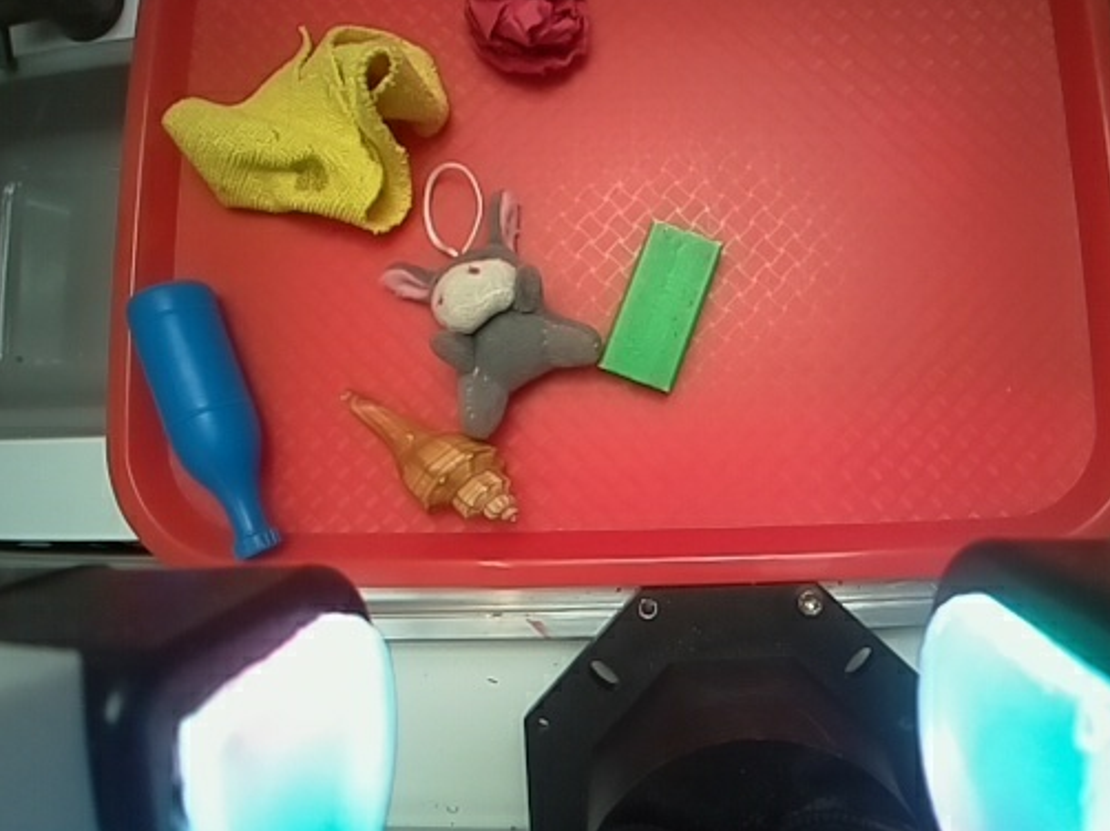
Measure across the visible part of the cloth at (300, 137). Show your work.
Actual size ≈ 7.0 cm
Edges: (287, 213), (318, 43)
Apparent size = √((318 − 287)² + (213 − 43)²) = 173 px
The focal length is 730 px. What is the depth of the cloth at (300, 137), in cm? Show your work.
Depth = focal length × actual size ÷ apparent size = 730 × 7.0 ÷ 173 = 29.5 cm
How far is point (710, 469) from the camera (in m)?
0.284
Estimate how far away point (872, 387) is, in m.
0.285
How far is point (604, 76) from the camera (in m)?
0.304
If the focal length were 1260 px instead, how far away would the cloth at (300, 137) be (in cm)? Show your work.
Depth = focal length × actual size ÷ apparent size = 1260 × 7.0 ÷ 173 = 51.0 cm
